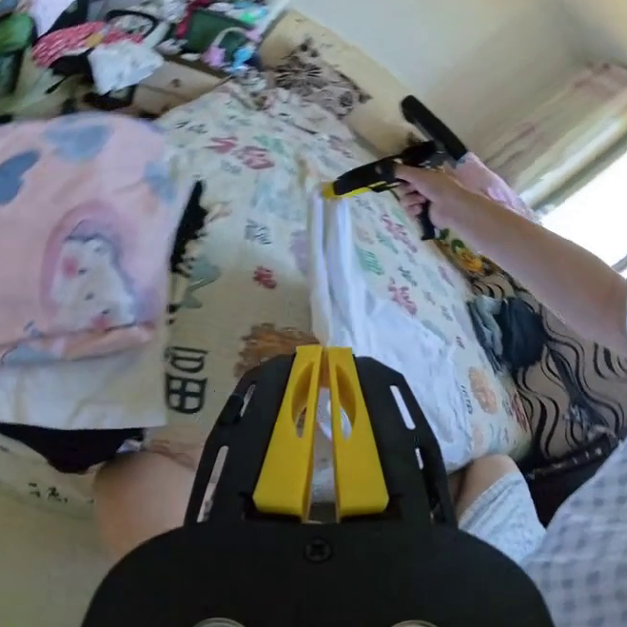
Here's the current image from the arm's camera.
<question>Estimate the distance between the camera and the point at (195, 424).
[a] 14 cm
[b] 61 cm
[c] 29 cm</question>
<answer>c</answer>
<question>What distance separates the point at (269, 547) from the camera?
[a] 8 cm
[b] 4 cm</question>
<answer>b</answer>
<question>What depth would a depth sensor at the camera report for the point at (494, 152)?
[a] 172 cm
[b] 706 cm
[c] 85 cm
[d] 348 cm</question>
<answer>a</answer>
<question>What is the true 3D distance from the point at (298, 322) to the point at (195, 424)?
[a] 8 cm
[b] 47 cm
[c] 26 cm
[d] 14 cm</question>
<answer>c</answer>
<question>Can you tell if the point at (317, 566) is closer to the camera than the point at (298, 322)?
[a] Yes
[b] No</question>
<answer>a</answer>
